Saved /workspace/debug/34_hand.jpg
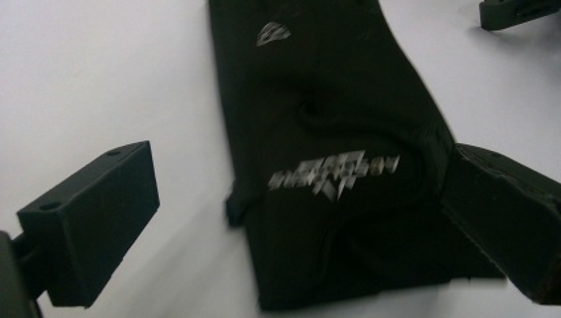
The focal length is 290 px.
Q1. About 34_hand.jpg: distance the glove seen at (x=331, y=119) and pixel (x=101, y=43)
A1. ~14.6 cm

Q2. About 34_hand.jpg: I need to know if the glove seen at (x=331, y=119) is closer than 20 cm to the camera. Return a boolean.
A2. true

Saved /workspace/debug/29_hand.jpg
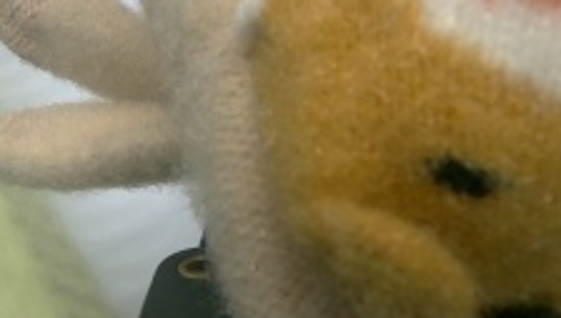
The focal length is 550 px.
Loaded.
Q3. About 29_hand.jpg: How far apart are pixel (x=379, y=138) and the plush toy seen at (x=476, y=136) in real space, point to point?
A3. ~1.0 cm

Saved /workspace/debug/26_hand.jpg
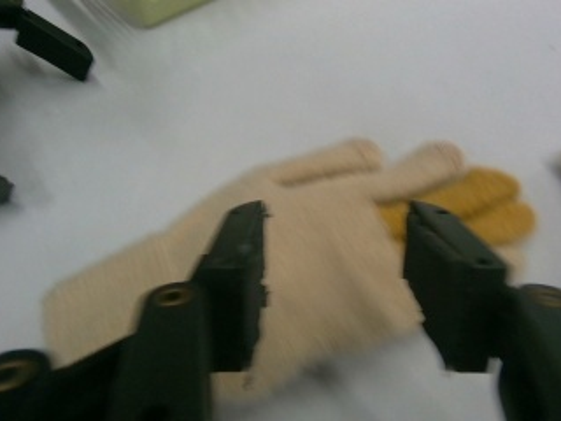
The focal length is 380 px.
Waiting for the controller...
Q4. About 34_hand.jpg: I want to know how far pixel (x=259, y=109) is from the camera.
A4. ~13.2 cm

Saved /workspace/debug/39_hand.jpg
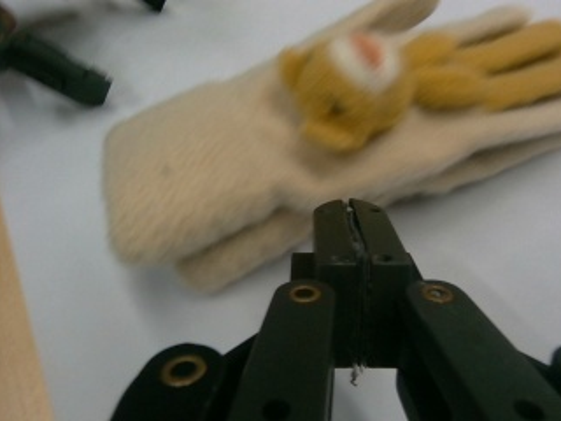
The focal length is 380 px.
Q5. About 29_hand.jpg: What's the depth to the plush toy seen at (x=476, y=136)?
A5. ~5.5 cm

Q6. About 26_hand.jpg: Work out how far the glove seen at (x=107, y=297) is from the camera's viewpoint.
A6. ~15.7 cm

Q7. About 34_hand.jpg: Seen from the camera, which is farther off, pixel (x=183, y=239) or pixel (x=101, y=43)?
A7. pixel (x=101, y=43)

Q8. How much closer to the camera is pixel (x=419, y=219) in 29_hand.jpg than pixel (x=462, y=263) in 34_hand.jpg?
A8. 3.9 cm

